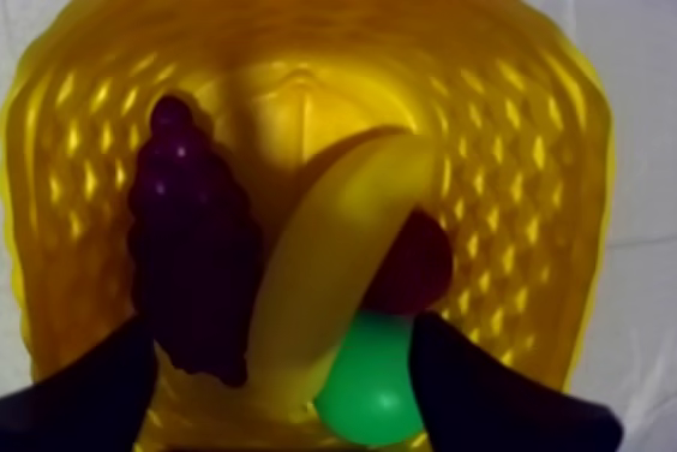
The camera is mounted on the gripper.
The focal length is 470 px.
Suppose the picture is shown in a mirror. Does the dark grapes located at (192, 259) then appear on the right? Yes.
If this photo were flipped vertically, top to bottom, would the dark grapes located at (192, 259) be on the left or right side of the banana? Left.
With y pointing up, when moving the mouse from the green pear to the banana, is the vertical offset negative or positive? Positive.
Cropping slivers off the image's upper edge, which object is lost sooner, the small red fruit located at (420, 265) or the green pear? The small red fruit.
